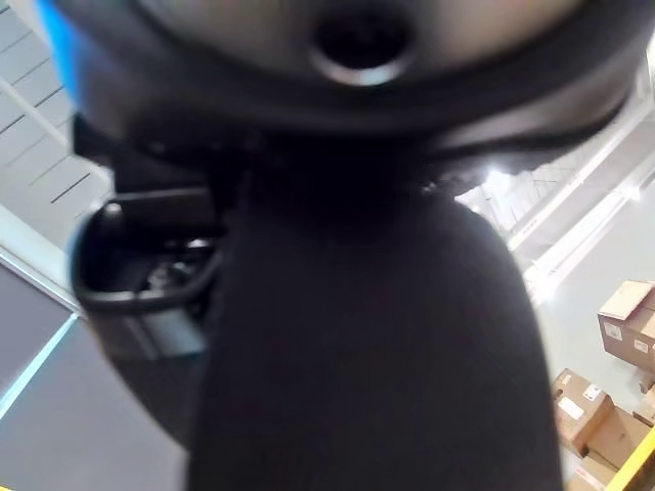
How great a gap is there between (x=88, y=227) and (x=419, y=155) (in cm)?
6.5

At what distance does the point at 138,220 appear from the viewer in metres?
0.061

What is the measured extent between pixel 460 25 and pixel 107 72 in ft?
0.176

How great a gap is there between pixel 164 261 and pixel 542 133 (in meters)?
0.073

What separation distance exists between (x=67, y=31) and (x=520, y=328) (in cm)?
8.4

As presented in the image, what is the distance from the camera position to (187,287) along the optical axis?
54mm

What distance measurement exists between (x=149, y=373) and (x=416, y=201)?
60 millimetres

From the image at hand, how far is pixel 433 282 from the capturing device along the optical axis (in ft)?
0.161

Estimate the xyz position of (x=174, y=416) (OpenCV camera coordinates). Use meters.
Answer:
(-0.032, 0.033, 0.062)

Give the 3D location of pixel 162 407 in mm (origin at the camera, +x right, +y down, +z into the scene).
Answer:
(-34, 32, 62)

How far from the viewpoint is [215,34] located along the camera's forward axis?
0.046 meters

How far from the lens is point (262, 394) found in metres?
0.043

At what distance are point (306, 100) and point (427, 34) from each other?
0.79 inches

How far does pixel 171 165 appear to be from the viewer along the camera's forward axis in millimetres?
56

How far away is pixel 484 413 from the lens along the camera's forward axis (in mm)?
45

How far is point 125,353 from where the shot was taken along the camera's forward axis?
0.191ft

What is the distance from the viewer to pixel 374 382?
0.144 ft

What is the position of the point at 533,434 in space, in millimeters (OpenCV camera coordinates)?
(30, 27, 46)
